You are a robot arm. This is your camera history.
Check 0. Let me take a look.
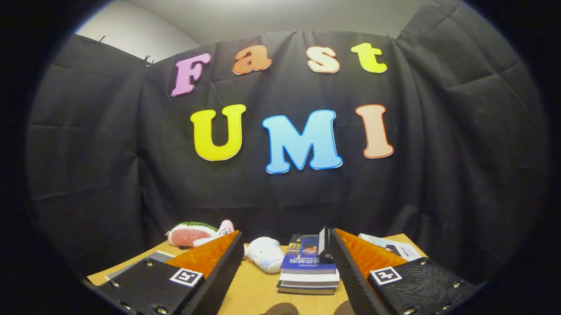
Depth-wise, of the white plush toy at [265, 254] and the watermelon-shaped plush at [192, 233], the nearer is the white plush toy.
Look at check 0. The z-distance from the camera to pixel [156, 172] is 93.1 cm.
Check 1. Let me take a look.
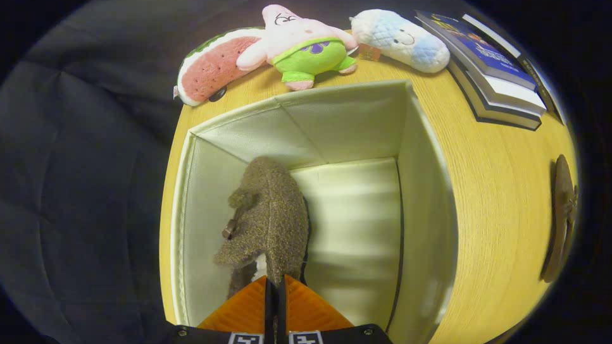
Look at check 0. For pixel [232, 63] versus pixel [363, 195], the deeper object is pixel [232, 63].
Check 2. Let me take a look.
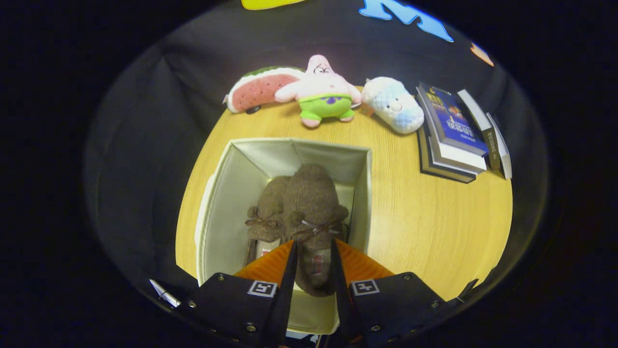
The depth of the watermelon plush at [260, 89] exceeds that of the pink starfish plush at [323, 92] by 6.1 cm.
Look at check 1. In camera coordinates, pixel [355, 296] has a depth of 21.4 cm.
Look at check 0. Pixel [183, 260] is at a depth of 8.5 cm.
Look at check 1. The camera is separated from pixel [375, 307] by 19.9 cm.
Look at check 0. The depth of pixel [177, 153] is 93.7 cm.
